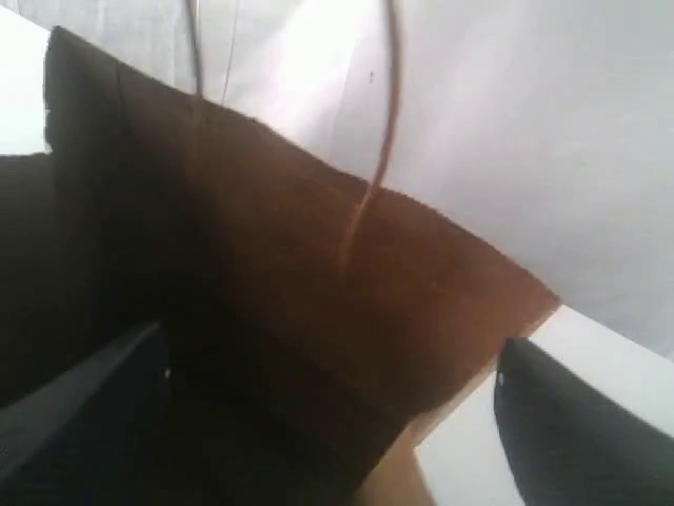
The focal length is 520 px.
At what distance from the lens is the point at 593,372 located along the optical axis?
0.493 meters

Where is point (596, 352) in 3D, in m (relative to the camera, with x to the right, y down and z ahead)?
(0.254, 0.118, 0.510)

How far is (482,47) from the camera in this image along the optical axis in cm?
51.1

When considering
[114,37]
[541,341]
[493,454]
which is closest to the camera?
[493,454]

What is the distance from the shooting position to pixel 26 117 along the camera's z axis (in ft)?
1.738

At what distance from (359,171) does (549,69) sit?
25.8 cm

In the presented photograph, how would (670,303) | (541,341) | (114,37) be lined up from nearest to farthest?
(541,341) < (670,303) < (114,37)

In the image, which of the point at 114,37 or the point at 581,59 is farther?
the point at 114,37

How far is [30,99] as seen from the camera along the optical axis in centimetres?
54.6

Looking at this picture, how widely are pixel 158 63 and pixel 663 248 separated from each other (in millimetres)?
674

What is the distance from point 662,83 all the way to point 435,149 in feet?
0.742

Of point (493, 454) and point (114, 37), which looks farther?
point (114, 37)

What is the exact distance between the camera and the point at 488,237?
0.648 meters

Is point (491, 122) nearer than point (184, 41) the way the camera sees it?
Yes

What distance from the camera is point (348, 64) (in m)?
0.592

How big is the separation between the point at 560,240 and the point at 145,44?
23.60 inches

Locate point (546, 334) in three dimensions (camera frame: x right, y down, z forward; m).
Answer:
(0.207, 0.101, 0.512)

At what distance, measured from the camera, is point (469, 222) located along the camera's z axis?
64.6 cm

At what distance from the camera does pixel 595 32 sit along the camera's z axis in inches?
18.21

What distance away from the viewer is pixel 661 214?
0.538 metres

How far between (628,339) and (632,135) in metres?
0.203

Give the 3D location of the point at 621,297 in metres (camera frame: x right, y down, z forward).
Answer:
(0.338, 0.078, 0.618)

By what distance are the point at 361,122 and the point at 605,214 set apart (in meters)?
0.290
